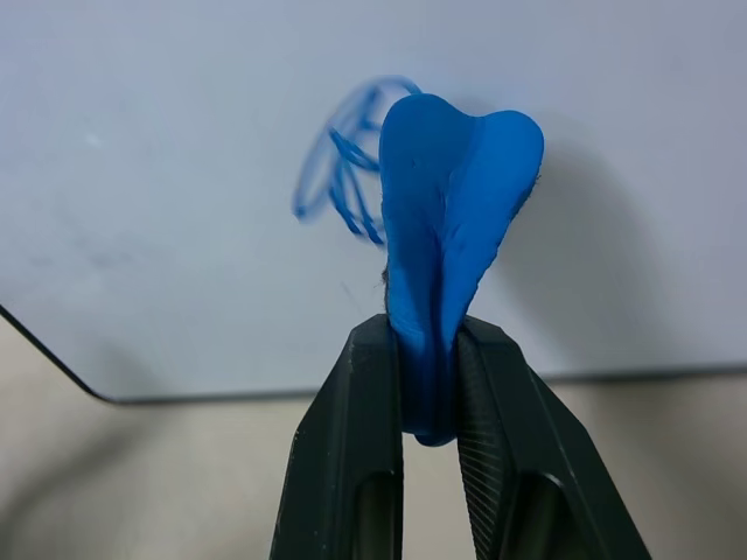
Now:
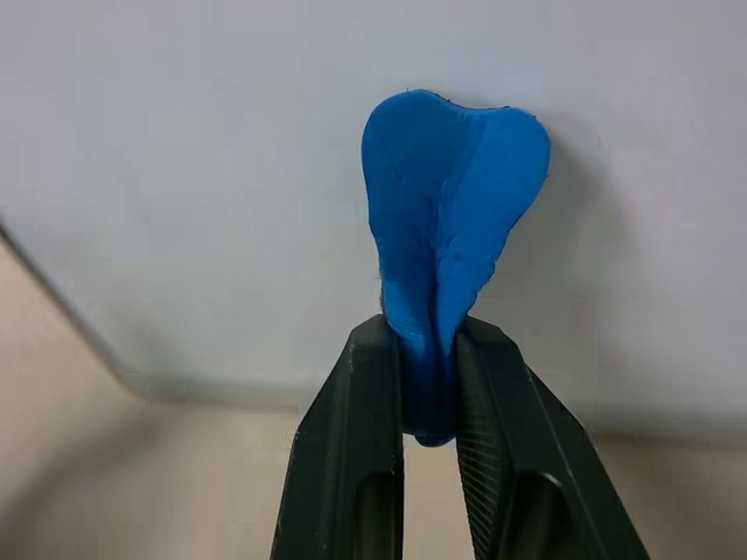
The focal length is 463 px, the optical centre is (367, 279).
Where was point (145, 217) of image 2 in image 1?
[93, 255]
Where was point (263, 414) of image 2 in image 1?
[214, 417]
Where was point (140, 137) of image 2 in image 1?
[81, 192]
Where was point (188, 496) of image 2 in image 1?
[152, 494]
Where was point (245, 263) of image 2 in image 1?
[179, 285]
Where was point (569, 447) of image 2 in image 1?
on the gripper
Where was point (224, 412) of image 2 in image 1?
[181, 419]
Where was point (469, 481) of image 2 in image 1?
on the gripper
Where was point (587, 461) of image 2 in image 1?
on the gripper
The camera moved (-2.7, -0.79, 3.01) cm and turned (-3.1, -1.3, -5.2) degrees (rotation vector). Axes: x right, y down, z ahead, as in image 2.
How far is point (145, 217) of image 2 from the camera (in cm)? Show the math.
Same point in image 1: (93, 255)
Lens distortion: small
Corrected for the turn = (93, 255) rotated by (3.1, 1.3, 5.2) degrees = (110, 206)
Shift in x = 110 - 145 = -35 px
Pixels from centre = 110 - 367 = -257 px
Depth = (focal length × move right - pixels from centre × move ahead) / shift = (463 × (-2.7) - (-257) × 3.01) / (-35) = (-1250.1 - (-773.57)) / (-35) = -476.53 / (-35) = 13.6 cm
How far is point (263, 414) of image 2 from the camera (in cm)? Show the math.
Same point in image 1: (214, 417)
Lens distortion: small
Corrected for the turn = (214, 417) rotated by (3.1, 1.3, 5.2) degrees = (217, 376)
Shift in x = 217 - 263 = -46 px
Pixels from centre = 217 - 367 = -150 px
Depth = (focal length × move right - pixels from centre × move ahead) / shift = (463 × (-2.7) - (-150) × 3.01) / (-46) = (-1250.1 - (-451.5)) / (-46) = -798.6 / (-46) = 17.4 cm
